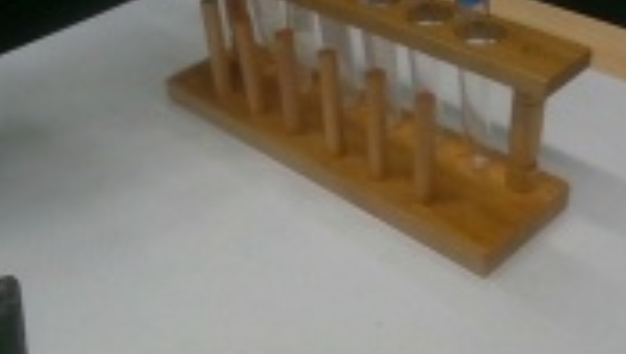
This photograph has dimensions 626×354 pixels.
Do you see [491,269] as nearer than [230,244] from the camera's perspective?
Yes

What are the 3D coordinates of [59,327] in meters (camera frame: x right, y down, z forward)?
(-0.112, 0.067, 0.342)

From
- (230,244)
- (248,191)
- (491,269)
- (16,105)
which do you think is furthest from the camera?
(16,105)

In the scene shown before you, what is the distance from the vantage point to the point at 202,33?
56.3cm

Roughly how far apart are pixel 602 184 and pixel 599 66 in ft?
0.518

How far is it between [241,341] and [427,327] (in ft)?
0.260

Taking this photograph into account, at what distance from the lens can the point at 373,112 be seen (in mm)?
364

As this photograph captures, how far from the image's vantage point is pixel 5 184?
17.10 inches

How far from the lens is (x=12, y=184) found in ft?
1.423

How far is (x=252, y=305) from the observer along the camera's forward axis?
1.125ft

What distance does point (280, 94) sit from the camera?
45.5cm

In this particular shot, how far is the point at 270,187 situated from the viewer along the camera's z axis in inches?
16.21

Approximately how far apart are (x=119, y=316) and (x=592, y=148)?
0.851ft

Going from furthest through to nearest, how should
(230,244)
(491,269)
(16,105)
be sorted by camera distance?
(16,105), (230,244), (491,269)

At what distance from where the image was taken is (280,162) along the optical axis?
1.402ft

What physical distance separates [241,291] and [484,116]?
14.2cm

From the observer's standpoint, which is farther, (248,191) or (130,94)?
(130,94)

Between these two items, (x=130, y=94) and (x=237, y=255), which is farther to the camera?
(x=130, y=94)

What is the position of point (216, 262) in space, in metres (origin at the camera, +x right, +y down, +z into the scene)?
(-0.046, 0.041, 0.368)

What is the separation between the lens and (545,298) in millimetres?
333

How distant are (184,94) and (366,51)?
130 mm

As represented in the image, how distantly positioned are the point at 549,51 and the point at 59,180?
264mm

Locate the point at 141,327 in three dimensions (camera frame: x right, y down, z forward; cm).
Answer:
(-7.5, 6.6, 33.8)
